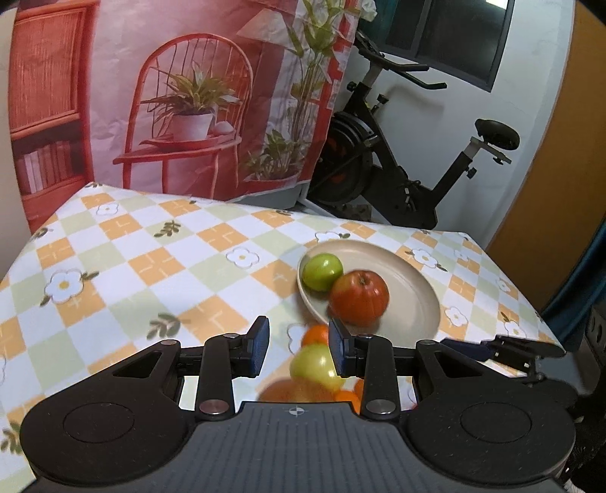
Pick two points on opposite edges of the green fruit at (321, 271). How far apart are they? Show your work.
Physical size ~ 4.8 cm
Opposite edges: (308, 287), (335, 256)
Apparent size = sqrt((335 - 308)**2 + (287 - 256)**2) = 41 px
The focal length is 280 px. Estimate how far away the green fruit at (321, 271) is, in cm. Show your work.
Distance = focal length * physical size / apparent size = 280 * 4.8 / 41 = 32.8 cm
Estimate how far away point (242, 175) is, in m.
1.028
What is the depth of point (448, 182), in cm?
106.7
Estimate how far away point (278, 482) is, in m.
0.038
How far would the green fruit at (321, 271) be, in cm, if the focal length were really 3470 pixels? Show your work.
Distance = focal length * physical size / apparent size = 3470 * 4.8 / 41 = 406.2 cm
